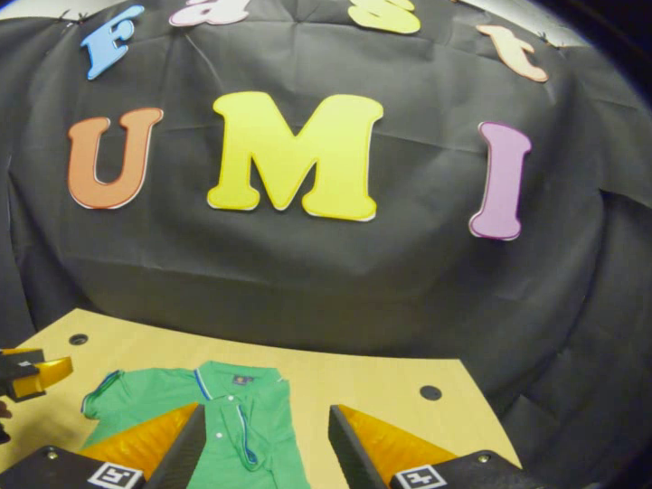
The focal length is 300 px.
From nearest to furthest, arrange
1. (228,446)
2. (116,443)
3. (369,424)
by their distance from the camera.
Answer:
1. (116,443)
2. (369,424)
3. (228,446)

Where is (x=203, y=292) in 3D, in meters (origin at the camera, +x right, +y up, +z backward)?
(-0.289, -0.126, -0.626)

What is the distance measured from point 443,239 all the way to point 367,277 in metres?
0.200

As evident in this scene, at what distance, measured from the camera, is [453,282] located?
2.067ft

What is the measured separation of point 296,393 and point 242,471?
0.215 metres

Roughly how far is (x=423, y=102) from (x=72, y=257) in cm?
103.2

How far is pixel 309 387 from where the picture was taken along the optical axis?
499 mm

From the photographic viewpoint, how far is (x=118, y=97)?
0.520m

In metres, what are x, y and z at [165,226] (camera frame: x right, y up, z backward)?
(-0.368, 0.058, -0.593)

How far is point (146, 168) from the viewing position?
0.565 m

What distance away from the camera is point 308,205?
598mm

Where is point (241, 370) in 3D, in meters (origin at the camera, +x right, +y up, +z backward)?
(-0.170, -0.300, -0.533)

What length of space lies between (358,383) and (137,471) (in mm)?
555

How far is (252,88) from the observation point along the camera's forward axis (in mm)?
550

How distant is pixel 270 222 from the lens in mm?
604

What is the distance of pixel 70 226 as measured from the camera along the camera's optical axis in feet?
1.870

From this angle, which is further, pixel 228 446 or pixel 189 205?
pixel 189 205

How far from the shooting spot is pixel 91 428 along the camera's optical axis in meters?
0.249

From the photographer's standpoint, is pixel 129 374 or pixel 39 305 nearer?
pixel 129 374

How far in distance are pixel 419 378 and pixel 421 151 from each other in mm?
564

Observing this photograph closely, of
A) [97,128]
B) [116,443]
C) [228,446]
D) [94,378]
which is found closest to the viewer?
[116,443]

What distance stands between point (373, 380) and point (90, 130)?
3.312 feet
